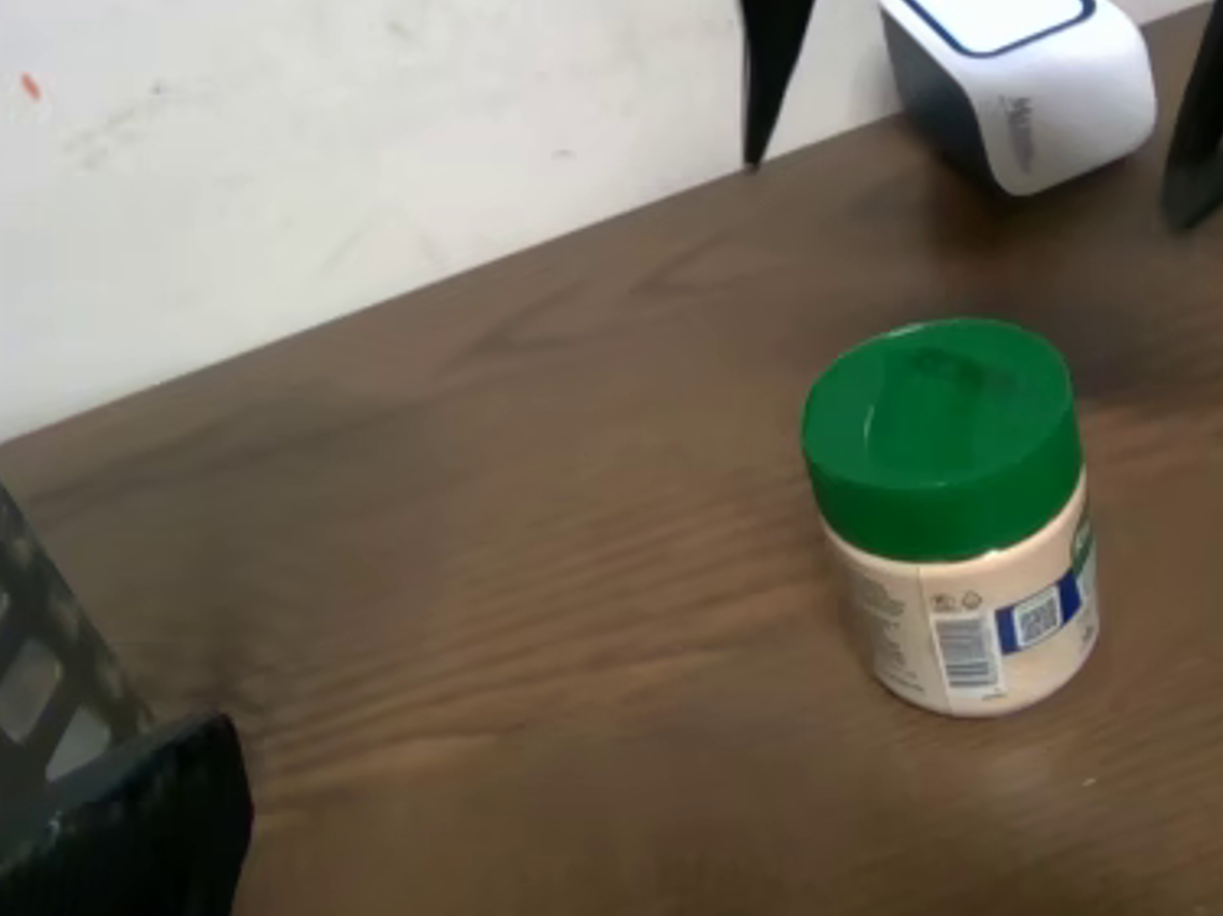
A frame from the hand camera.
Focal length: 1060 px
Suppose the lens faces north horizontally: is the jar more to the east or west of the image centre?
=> east
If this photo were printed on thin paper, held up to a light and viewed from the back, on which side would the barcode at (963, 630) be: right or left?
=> left
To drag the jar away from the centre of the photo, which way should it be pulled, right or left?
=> right
